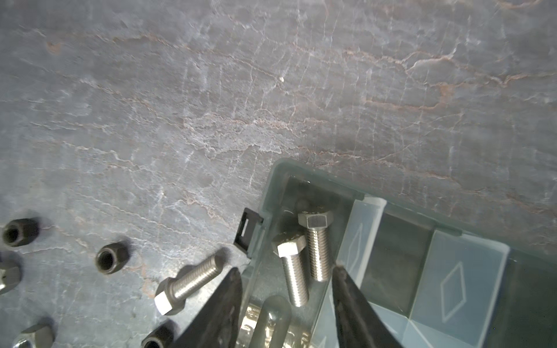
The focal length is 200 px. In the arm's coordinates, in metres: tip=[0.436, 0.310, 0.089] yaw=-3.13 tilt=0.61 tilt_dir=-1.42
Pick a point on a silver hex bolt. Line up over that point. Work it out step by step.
Silver hex bolt: at (289, 243)
Spot straight below the gripper: (289, 255)
Gap right in the image: about 0.000 m
Gap up in the image: about 0.008 m
Image right, in the arm's axes = (cos(yaw), sin(yaw)) = (cos(-3.13), sin(-3.13)) = (-1.000, -0.012)
Image up, in the arm's axes = (-sin(yaw), cos(yaw)) = (0.012, -1.000)
Move = gap right * image right + gap up * image up = 0.000 * (-1.000, -0.012) + 0.008 * (0.012, -1.000) = (0.000, -0.008) m
Target = tip + move = (0.436, 0.310) + (0.000, -0.008) = (0.436, 0.302) m
Length of the move = sqrt(0.000^2 + (-0.008)^2) = 0.008 m
Lined up before moving (within 0.02 m)? 0.008 < 0.02, so yes
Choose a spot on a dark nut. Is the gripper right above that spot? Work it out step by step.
Dark nut: at (113, 255)
Spot straight below the gripper: (289, 255)
Gap right in the image: about -0.149 m
Gap up in the image: about -0.008 m
Image right, in the arm's axes = (cos(yaw), sin(yaw)) = (cos(-3.13), sin(-3.13)) = (-1.000, -0.012)
Image up, in the arm's axes = (-sin(yaw), cos(yaw)) = (0.012, -1.000)
Move = gap right * image right + gap up * image up = -0.149 * (-1.000, -0.012) + (-0.008) * (0.012, -1.000) = (0.149, 0.010) m
Target = tip + move = (0.436, 0.310) + (0.149, 0.010) = (0.585, 0.320) m
Length of the move = sqrt(0.149^2 + 0.010^2) = 0.149 m
Lined up (within 0.02 m)? 0.149 >= 0.02, so no
